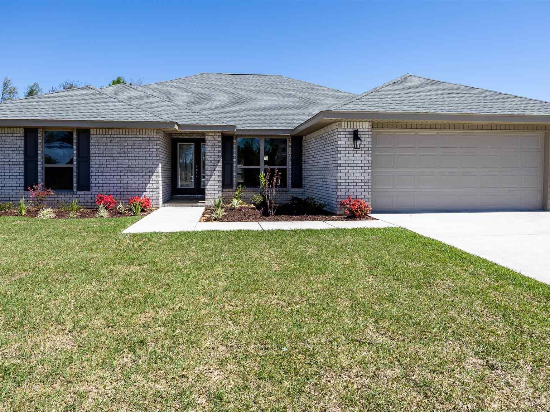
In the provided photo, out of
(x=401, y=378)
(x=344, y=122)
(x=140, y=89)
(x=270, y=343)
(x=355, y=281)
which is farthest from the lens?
(x=140, y=89)

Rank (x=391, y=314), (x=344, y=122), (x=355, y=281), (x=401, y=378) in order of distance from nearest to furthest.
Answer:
(x=401, y=378)
(x=391, y=314)
(x=355, y=281)
(x=344, y=122)

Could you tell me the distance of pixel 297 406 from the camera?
225cm

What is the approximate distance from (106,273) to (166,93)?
1388cm

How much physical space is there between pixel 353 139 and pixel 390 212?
2470mm

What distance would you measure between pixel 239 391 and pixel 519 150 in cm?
1286

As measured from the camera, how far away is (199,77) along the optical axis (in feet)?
64.1

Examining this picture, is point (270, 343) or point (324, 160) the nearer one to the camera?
point (270, 343)

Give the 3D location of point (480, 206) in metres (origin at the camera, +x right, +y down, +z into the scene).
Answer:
(6.49, 0.03, 12.21)

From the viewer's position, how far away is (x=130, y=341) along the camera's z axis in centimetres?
303

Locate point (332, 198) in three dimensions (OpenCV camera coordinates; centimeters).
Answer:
(172, -22, 1138)

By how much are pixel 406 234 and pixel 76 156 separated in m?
10.4

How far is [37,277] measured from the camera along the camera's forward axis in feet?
15.2

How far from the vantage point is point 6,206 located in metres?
11.3

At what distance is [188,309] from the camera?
373cm

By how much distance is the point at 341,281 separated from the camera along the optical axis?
4614 millimetres

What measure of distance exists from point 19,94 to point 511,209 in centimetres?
4576

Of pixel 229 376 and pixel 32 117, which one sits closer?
pixel 229 376

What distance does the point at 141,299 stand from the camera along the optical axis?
156 inches

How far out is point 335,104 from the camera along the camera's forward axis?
16233mm

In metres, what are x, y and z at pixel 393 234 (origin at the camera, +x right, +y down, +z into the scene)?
(2.33, 0.56, 7.59)

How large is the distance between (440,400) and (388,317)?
1.25 m
